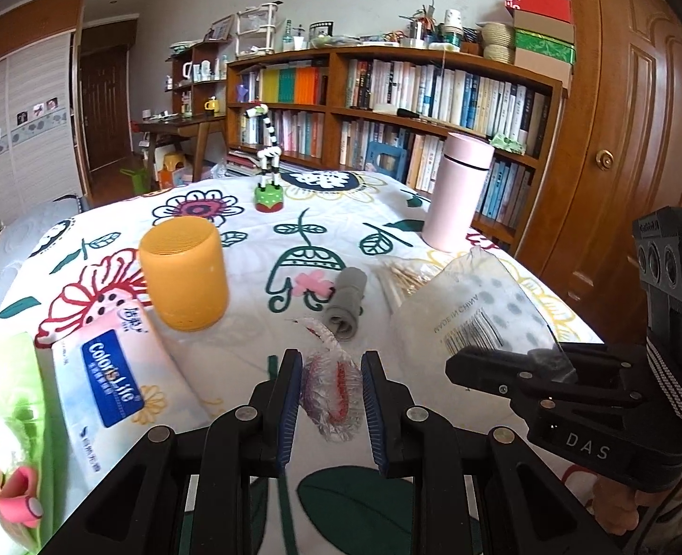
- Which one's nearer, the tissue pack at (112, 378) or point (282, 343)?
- The tissue pack at (112, 378).
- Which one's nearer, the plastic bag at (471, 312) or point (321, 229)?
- The plastic bag at (471, 312).
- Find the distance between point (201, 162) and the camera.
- Approx. 149.2 cm.
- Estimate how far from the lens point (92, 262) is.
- Approx. 27.9 cm.
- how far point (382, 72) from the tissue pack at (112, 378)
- Approx. 114.6 cm.
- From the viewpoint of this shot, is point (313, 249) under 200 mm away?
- No.
